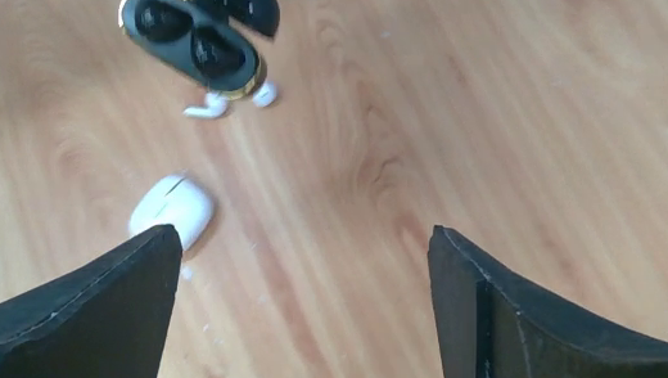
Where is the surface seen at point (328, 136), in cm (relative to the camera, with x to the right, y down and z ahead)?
(-0.4, -3.7, 38.9)

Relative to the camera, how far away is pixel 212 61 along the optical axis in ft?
0.585

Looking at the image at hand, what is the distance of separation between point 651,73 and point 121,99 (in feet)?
1.249

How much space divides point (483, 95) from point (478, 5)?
0.229 feet

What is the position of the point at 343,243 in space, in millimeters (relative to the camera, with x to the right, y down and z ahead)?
(6, 37, 374)

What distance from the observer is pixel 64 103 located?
0.400 m

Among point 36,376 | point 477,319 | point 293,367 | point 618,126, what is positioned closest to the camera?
point 36,376

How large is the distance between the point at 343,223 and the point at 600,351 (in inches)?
12.31

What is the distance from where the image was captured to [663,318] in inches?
14.12

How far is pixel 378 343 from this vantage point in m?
0.361

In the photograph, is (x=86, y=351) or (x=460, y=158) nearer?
(x=86, y=351)

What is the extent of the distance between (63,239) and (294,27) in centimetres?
22.4

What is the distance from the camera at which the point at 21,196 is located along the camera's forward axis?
38.7 cm

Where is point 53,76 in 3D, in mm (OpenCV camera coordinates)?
(-211, -84, 404)

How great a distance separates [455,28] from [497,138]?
8.7 centimetres

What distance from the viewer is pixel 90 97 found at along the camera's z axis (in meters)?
0.400

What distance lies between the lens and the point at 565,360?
6.4 centimetres

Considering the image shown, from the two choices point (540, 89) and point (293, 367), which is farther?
point (540, 89)

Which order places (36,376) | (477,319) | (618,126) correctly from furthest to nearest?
(618,126), (477,319), (36,376)

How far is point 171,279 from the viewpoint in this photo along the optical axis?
0.467ft

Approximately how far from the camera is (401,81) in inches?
15.54

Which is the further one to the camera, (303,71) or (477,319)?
(303,71)

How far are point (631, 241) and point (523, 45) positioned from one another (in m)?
0.153
